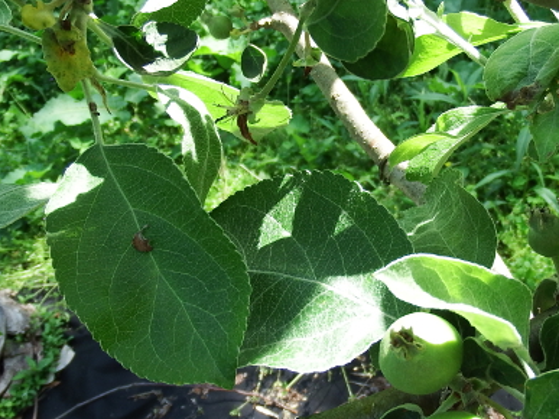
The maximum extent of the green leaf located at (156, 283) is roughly 98 mm.
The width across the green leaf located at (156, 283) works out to 61 mm.
